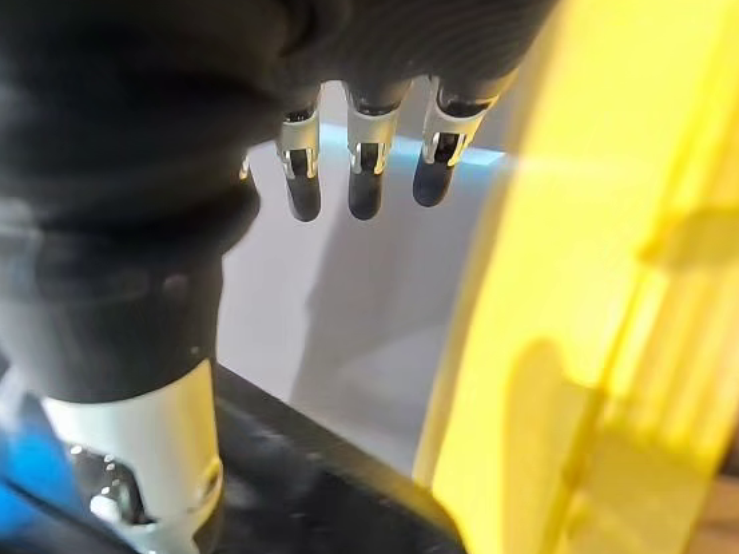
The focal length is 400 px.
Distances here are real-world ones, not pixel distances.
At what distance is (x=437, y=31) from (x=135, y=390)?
0.086 m

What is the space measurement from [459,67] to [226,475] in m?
0.209

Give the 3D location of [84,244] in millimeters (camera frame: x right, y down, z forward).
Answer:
(-44, -5, 59)

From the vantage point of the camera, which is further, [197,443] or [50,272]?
[197,443]

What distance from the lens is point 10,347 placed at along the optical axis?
63mm

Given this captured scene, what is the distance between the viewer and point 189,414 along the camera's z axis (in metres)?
0.079

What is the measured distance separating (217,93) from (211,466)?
7.9cm

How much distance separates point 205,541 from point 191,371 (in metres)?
0.051

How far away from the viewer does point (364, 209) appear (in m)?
0.192

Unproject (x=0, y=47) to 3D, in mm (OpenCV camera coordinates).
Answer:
(-38, -24, 38)

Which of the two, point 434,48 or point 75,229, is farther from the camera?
point 434,48

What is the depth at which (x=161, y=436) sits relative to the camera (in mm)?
77

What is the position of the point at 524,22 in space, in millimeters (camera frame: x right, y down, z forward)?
(28, -47, 77)

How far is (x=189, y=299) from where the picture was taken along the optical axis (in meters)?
0.069

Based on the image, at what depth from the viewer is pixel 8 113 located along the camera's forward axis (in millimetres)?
43

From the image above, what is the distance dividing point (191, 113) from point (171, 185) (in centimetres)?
1.3

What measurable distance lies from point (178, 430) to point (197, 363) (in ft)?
0.049

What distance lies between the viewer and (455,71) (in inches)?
3.39

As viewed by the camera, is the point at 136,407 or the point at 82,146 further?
the point at 136,407

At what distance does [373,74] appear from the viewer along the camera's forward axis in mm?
75

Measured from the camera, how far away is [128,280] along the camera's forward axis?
6.3 centimetres
